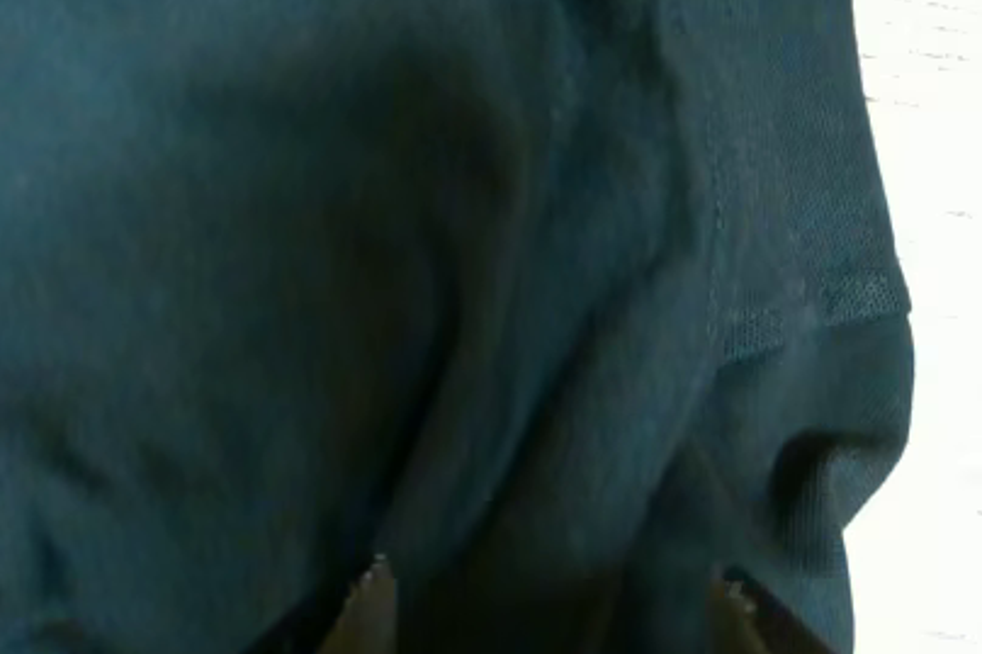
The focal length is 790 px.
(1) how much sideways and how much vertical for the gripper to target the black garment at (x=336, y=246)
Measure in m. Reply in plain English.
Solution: Move 0.038 metres to the left and 0.021 metres up.
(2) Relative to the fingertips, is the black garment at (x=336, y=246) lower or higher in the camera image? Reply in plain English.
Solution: In the camera image, the black garment at (x=336, y=246) appears higher than the fingertips.
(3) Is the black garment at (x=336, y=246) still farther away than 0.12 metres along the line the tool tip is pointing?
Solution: No.
